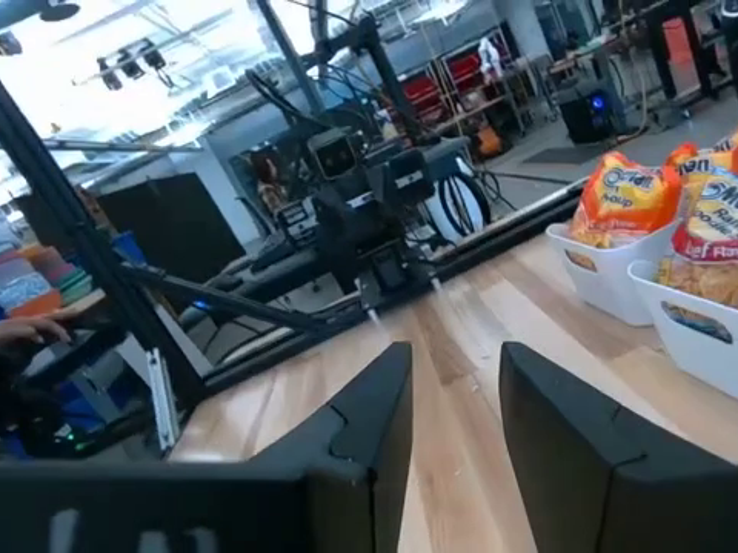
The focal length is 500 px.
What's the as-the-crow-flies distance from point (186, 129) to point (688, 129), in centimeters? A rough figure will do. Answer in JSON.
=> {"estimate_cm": 412}
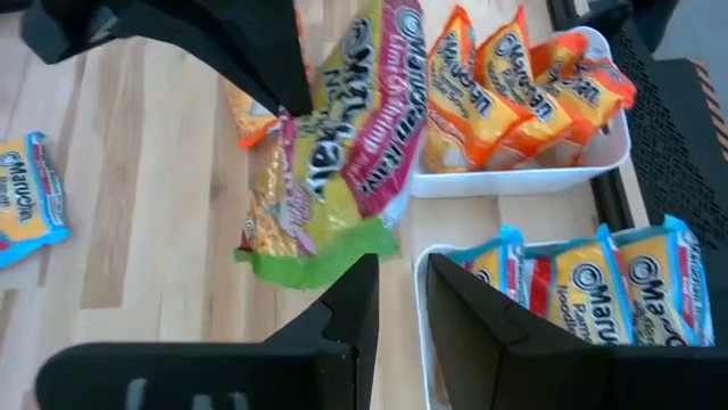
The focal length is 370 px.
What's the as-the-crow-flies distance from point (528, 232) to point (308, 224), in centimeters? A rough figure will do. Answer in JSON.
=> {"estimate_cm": 29}
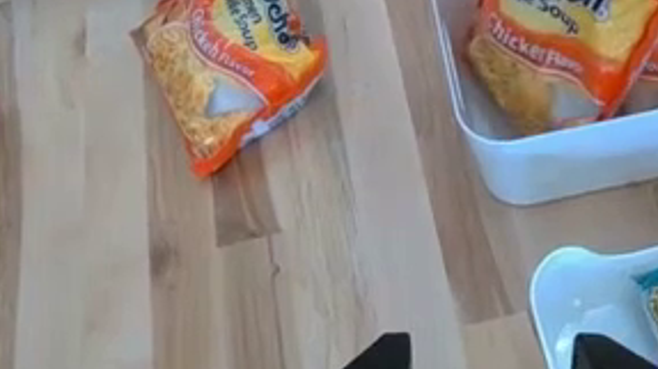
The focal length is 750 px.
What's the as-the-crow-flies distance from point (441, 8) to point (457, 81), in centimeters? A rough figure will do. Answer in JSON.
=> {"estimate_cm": 4}
